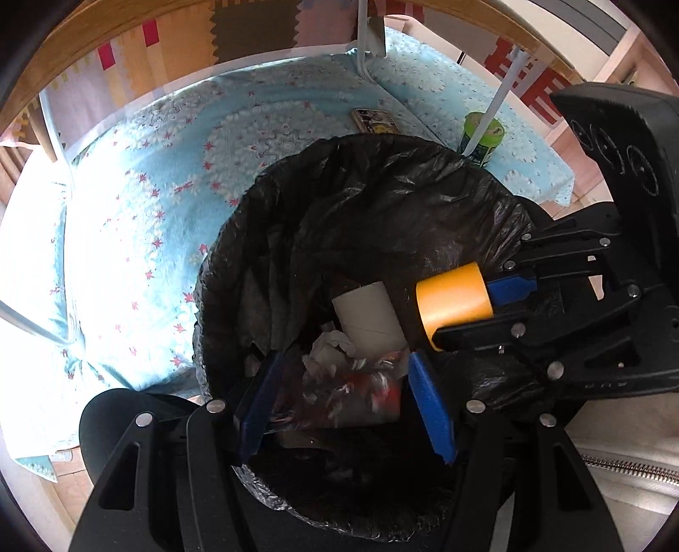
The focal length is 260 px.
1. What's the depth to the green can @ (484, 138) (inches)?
13.0 inches.
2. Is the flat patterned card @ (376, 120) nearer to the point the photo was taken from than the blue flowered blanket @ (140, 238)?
No.
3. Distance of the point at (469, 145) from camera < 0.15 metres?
No.
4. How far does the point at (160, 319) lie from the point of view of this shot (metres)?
0.228 metres.
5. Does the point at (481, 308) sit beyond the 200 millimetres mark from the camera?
No.
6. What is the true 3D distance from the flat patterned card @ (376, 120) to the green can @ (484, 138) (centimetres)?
18.3 centimetres.
